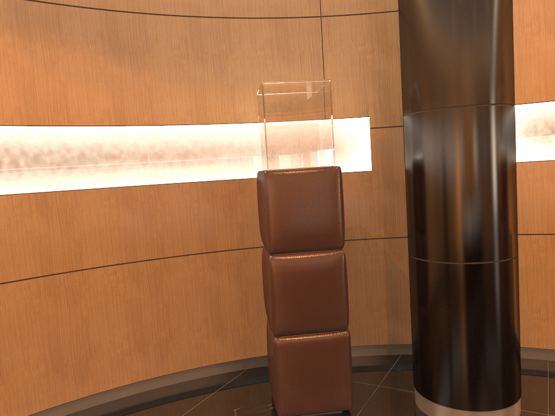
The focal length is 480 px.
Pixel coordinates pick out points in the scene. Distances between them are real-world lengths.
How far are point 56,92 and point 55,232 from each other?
0.87 metres

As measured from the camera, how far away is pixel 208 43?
339cm

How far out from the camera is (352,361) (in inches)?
145

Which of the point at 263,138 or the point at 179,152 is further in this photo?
the point at 179,152

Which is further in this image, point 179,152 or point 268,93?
point 179,152

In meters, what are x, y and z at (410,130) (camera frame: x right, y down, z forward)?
(0.76, -0.44, 2.76)

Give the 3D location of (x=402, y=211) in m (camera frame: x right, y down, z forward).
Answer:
(0.94, 0.03, 3.61)

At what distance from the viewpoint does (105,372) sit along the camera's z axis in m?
3.19

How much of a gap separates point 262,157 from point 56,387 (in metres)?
1.94

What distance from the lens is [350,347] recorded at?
9.40ft

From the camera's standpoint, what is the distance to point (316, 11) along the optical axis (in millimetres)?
3518

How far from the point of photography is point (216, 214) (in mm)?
3476

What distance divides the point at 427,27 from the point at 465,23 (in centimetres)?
19

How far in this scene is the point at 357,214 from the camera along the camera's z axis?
3.64m

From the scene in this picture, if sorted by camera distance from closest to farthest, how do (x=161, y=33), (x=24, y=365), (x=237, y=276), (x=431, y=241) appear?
(x=431, y=241) < (x=24, y=365) < (x=161, y=33) < (x=237, y=276)

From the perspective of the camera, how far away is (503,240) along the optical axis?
102 inches

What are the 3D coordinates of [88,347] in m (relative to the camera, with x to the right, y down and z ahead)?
(-1.23, 0.91, 3.13)

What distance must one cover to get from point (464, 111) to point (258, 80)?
1538mm

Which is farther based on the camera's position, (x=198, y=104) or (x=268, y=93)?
(x=198, y=104)

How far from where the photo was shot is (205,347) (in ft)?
11.5

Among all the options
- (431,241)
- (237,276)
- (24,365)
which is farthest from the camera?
(237,276)

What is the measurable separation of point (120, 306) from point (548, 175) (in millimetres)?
3068

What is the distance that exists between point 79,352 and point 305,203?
1.76 m
